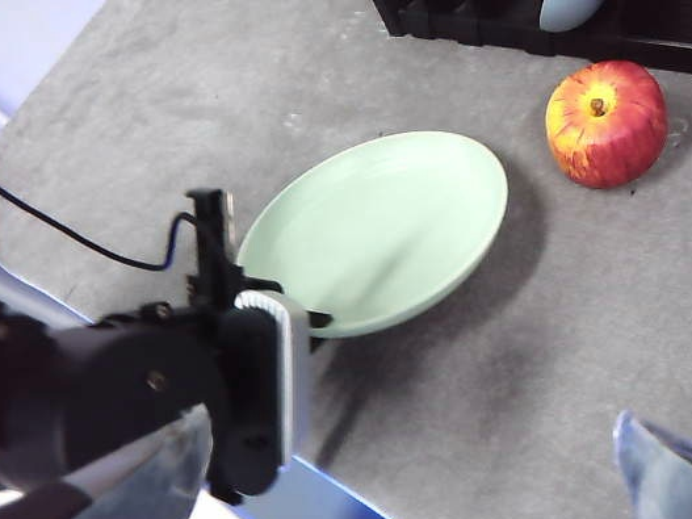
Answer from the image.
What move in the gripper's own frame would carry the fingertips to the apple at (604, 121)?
right 0.109 m, up 0.052 m and forward 0.245 m
